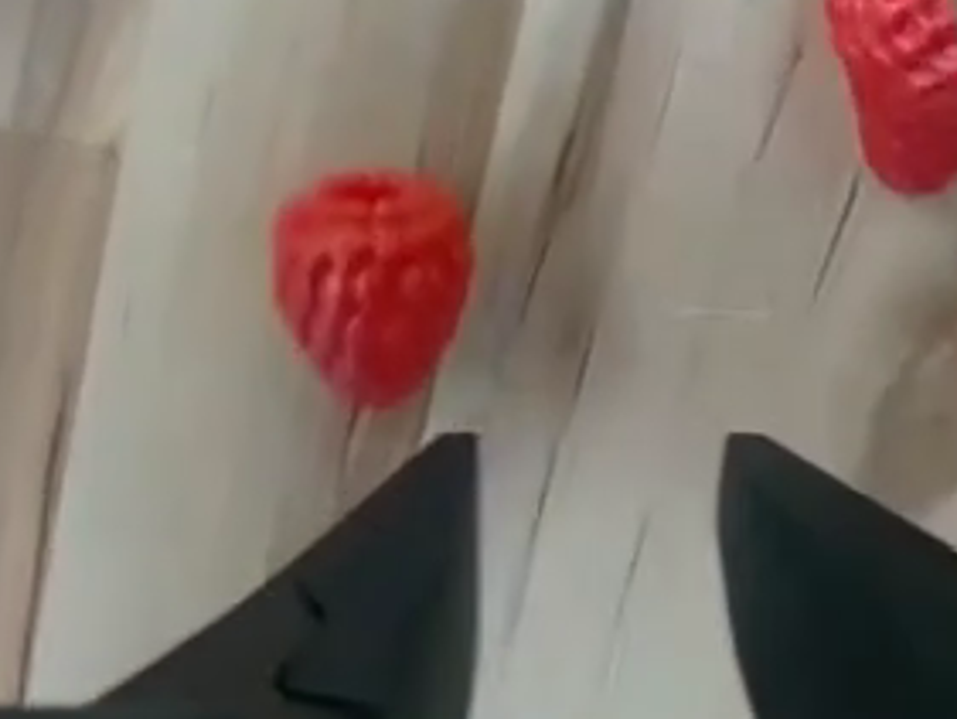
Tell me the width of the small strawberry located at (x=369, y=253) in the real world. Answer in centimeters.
2.2 centimetres
